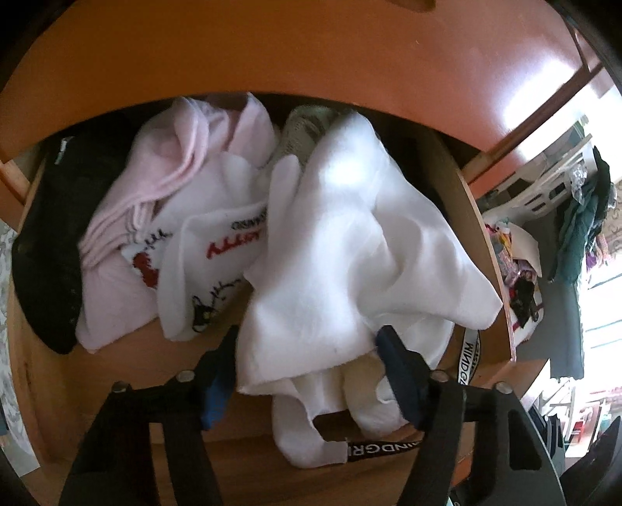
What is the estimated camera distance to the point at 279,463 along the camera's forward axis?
0.12m

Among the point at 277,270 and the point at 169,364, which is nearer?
the point at 277,270

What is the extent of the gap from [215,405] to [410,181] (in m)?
0.22

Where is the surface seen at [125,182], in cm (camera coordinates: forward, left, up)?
(8.4, 8.9, 4.1)

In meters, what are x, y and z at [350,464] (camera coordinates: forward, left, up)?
(0.113, -0.026, -0.126)

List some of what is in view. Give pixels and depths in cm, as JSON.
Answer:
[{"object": "white underwear", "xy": [350, 249], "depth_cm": 10.0}, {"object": "pink garment", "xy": [183, 155], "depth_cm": 9.3}]

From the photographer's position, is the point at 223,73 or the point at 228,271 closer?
the point at 223,73

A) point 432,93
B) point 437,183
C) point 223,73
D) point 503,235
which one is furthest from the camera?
point 503,235

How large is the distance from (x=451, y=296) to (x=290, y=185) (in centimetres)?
9.6

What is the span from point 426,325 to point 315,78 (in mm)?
134

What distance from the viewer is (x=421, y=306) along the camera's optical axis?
0.10 metres

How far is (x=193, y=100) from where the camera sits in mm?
102

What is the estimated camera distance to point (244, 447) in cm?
13.5

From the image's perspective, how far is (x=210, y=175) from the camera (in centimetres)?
10.9

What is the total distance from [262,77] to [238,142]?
0.05 meters

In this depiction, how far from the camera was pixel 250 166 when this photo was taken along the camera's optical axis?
4.99 inches

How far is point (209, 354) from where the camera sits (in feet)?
0.27

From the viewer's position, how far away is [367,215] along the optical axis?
109mm
